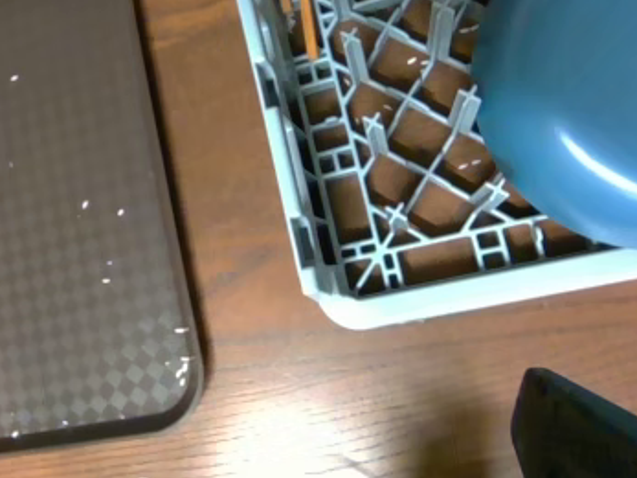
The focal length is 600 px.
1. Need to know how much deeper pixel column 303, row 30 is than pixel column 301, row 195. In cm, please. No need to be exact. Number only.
6
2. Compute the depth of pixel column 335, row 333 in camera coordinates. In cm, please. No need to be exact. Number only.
43
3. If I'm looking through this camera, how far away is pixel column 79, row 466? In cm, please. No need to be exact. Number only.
45
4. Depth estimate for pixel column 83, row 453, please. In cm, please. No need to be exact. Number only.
45
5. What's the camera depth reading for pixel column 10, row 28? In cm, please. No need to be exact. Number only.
48
